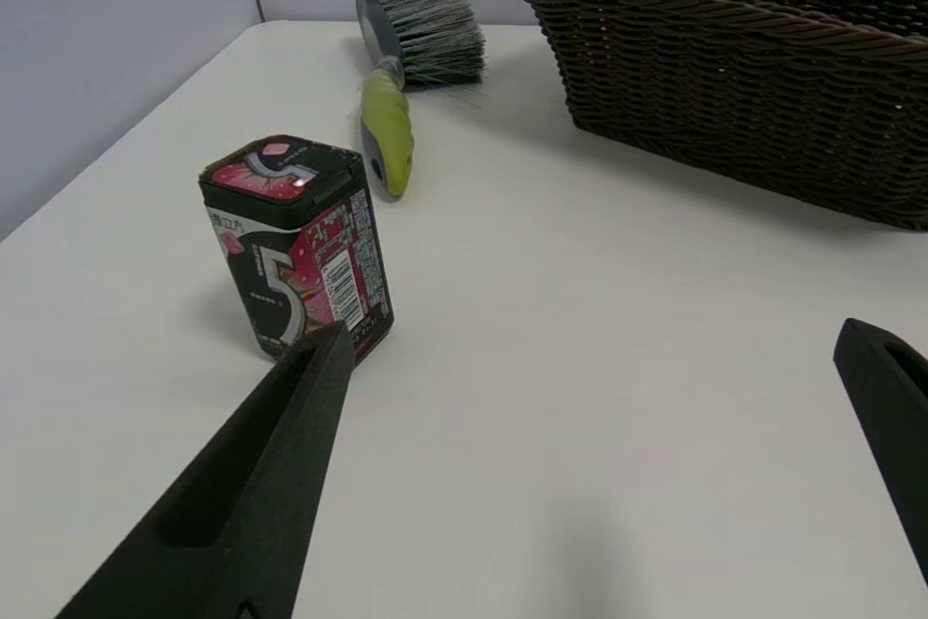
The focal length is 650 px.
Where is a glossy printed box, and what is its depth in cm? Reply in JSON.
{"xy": [300, 247], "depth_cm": 20.7}
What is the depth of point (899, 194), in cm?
33.0
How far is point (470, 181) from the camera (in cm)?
37.9
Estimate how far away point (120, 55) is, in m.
0.424
